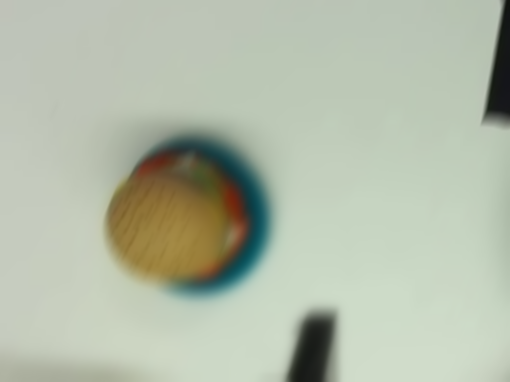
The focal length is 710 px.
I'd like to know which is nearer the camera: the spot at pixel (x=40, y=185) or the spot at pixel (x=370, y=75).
the spot at pixel (x=370, y=75)

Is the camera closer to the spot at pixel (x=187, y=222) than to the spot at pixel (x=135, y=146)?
yep

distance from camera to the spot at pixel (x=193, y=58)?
around 472 mm

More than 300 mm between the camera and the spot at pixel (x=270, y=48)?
yep

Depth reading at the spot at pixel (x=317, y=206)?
around 459 mm

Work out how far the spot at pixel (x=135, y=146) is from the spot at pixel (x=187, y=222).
around 100 mm

